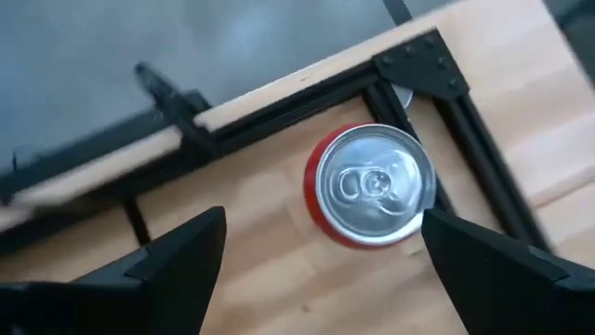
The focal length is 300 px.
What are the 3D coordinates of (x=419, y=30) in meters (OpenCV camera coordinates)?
(0.107, -0.126, 0.274)

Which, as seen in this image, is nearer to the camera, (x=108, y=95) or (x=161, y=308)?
(x=161, y=308)

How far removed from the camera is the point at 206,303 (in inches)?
3.56

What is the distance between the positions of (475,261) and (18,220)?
0.33 m

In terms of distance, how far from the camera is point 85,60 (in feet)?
3.56

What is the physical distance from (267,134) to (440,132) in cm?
15.2

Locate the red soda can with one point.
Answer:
(372, 187)

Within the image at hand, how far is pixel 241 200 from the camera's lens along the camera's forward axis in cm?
25.9

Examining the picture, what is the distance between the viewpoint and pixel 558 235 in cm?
25.3

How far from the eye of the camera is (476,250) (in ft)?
0.26

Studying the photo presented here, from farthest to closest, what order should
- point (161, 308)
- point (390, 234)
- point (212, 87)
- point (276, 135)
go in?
point (212, 87) → point (276, 135) → point (390, 234) → point (161, 308)

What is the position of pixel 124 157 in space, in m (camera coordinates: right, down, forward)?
(-0.153, -0.008, 0.255)

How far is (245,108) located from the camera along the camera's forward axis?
0.851 feet

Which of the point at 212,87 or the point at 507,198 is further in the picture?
the point at 212,87

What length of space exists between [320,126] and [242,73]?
0.88 m

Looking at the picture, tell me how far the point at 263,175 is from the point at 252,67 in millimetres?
894

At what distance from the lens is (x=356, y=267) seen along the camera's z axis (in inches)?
9.91

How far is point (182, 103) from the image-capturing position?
242 mm
